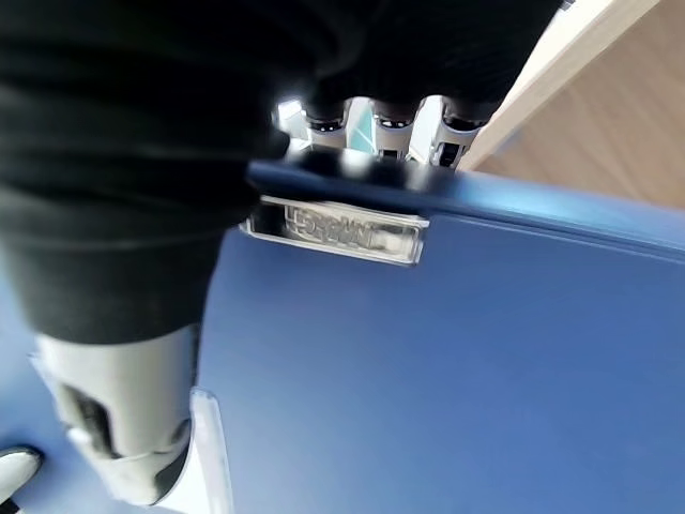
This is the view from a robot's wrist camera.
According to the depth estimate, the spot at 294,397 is 5.6 inches from the camera.
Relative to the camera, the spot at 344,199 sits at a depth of 3.8 inches.
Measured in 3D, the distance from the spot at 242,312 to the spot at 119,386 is 2.5 inches.
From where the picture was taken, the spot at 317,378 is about 5.2 inches away.
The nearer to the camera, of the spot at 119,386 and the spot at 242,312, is the spot at 119,386.
